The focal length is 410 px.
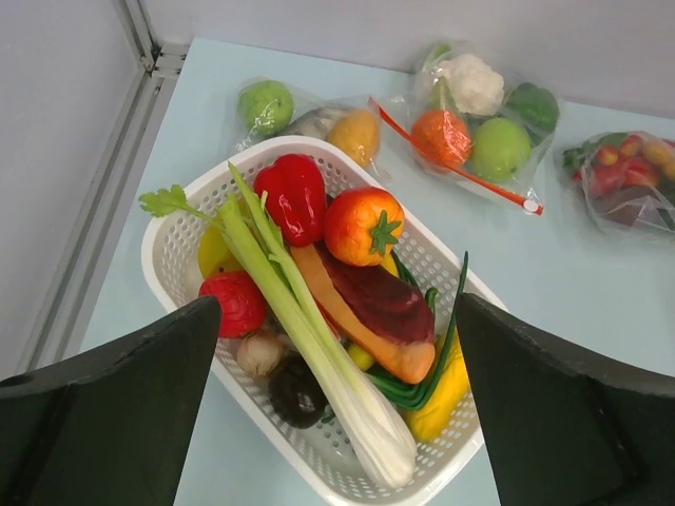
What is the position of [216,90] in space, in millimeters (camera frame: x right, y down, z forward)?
(-172, -220, 574)

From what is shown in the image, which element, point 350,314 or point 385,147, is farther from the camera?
point 385,147

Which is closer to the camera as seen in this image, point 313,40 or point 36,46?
point 36,46

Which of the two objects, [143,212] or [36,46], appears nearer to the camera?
[36,46]

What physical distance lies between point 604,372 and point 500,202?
0.453 metres

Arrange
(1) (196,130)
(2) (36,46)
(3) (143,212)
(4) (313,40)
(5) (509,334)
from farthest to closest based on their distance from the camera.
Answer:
(4) (313,40) > (1) (196,130) > (3) (143,212) > (2) (36,46) > (5) (509,334)

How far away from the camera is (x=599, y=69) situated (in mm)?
589

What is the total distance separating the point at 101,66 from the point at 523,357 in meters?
0.594

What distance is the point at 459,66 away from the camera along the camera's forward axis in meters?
0.534

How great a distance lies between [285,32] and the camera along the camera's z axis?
589mm

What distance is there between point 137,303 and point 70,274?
0.329ft

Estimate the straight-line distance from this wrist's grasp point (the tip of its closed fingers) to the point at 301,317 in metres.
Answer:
0.202

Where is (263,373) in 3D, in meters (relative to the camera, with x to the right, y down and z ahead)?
(-0.074, 0.121, 0.392)

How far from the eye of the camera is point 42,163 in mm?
431

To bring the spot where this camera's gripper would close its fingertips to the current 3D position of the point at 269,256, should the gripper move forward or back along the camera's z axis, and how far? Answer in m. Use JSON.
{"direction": "forward", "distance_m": 0.212}

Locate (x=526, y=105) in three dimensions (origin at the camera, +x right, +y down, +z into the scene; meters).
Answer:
(0.251, -0.190, 0.551)

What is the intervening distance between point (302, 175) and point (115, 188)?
0.855 ft

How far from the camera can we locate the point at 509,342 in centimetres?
10.2

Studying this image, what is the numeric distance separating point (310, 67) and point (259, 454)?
51.5 cm

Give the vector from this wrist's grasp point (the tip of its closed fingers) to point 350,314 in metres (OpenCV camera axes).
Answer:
(0.012, 0.047, 0.252)

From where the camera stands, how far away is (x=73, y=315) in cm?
44.7

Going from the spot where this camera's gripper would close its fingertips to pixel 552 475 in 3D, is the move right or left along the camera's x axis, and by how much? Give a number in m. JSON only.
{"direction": "right", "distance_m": 0.045}

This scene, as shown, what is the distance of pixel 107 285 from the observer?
0.445 meters

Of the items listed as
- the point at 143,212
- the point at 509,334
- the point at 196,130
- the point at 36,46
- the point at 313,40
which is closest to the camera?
the point at 509,334

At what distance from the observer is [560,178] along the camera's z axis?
57.8 cm

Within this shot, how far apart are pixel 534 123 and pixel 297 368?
43.7 centimetres

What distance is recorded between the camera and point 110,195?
50.7 cm
